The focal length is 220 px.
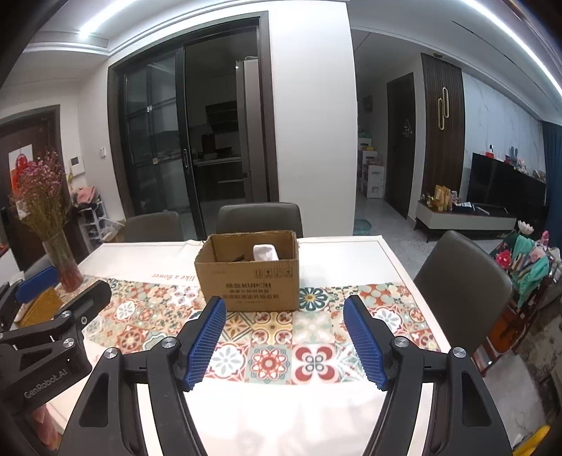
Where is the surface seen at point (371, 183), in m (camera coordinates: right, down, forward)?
(1.510, -1.001, 3.446)

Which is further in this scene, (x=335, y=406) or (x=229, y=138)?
(x=229, y=138)

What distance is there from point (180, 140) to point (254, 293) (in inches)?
62.79

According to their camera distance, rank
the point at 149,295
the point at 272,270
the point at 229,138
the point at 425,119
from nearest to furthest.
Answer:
1. the point at 272,270
2. the point at 149,295
3. the point at 425,119
4. the point at 229,138

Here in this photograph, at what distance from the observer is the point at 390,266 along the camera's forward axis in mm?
644

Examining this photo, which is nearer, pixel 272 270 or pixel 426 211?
pixel 272 270

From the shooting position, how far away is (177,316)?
499 millimetres

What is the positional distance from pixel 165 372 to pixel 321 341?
0.420m

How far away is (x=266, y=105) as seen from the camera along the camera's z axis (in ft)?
4.227

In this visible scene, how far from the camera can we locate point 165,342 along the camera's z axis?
0.075 meters

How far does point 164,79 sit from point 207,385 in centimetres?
206.4

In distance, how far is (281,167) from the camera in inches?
59.43

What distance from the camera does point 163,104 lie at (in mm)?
1340

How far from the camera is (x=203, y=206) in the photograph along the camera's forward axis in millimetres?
3458

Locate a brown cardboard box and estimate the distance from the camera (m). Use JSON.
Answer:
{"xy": [247, 276], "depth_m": 0.456}

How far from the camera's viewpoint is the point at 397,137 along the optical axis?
108.91 inches

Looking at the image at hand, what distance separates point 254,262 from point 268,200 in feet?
4.389

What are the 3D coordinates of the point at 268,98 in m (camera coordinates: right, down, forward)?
(-0.111, -0.994, 1.265)
